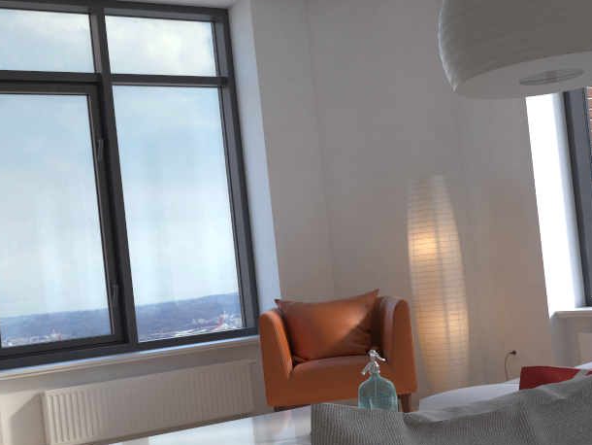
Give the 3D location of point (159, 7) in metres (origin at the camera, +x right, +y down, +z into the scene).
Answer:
(-0.96, -1.51, 6.14)

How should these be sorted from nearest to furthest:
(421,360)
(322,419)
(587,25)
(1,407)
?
(322,419), (587,25), (1,407), (421,360)

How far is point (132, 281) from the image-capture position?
19.5 ft

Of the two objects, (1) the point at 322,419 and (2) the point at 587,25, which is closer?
(1) the point at 322,419

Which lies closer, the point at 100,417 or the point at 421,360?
the point at 100,417

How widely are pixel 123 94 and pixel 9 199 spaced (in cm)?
110

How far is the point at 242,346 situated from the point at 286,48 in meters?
2.15

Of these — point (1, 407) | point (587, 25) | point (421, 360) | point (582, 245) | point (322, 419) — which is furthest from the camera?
point (421, 360)

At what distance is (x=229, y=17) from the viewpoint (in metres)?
6.40

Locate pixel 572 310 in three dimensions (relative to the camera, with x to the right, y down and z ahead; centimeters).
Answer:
(172, 55, 535)

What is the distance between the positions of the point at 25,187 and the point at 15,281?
622 mm

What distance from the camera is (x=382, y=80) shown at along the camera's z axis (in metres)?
6.19

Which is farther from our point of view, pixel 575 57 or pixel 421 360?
pixel 421 360

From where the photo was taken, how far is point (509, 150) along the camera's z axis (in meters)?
5.63

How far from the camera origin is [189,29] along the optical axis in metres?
6.38

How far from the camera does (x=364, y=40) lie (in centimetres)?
624

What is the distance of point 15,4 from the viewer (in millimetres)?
5676

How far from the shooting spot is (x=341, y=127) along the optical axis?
20.5 feet

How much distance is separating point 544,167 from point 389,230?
1178 millimetres

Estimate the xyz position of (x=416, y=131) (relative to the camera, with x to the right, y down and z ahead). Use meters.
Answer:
(0.85, -0.64, 6.12)

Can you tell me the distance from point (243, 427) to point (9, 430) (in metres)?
2.52

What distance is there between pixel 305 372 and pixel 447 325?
3.67 feet

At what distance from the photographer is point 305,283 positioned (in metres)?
6.10
